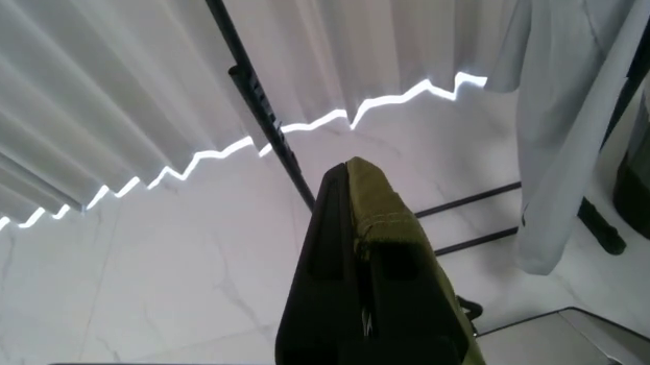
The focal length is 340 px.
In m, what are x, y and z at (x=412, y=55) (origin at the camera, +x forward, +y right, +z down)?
(1.325, 0.341, -0.495)

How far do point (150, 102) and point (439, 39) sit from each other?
3.684 feet

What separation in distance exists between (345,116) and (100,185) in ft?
3.788

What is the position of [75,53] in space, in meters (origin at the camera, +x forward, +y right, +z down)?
(1.071, -0.806, -0.417)

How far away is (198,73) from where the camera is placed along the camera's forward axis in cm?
122.4

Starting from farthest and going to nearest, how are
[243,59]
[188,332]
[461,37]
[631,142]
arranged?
[461,37]
[188,332]
[631,142]
[243,59]

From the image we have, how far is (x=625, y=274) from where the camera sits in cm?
88.5

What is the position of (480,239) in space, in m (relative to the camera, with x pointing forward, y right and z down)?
(1.027, 0.468, 0.171)

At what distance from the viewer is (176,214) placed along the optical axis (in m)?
1.384

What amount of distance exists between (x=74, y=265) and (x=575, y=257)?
5.811ft

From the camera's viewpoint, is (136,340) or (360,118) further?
(360,118)

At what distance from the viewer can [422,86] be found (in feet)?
4.697

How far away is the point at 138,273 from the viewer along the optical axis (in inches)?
49.52

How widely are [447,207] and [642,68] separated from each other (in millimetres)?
596

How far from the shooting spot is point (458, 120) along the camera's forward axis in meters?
1.308

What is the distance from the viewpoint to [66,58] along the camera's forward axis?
1.075 m

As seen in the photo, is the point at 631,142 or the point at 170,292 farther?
the point at 170,292

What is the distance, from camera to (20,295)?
4.370ft

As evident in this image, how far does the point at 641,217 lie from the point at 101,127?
69.81 inches

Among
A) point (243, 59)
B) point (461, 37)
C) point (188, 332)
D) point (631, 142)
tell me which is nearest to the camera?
point (243, 59)

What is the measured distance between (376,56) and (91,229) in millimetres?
1407

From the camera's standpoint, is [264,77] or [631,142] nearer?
[631,142]

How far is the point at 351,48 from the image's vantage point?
1265 mm
